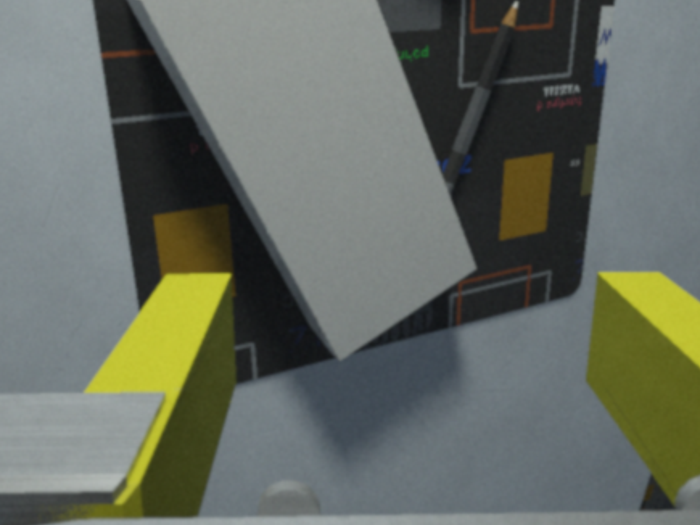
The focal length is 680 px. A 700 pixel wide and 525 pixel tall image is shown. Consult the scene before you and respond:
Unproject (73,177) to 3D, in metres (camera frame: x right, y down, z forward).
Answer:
(-0.148, -0.045, 0.362)

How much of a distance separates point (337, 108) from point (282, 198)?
5.6cm

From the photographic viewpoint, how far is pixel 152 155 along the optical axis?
373 millimetres

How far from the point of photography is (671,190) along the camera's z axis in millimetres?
564

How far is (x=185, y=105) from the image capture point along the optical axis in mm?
370

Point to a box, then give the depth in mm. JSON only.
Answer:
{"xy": [311, 119], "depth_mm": 353}

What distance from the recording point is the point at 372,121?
14.48 inches

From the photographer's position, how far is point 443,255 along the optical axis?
1.388 feet

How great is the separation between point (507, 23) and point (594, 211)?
0.600 ft

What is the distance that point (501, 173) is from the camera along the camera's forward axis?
18.87 inches

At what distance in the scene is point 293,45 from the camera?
0.33 m

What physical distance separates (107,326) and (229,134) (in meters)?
0.15

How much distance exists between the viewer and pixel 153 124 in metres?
0.37

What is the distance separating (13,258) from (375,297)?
0.20 meters

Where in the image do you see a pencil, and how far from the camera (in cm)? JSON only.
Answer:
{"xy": [480, 99], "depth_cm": 43.6}

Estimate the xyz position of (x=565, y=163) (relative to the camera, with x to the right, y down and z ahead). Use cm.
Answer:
(16.1, -7.4, 50.1)
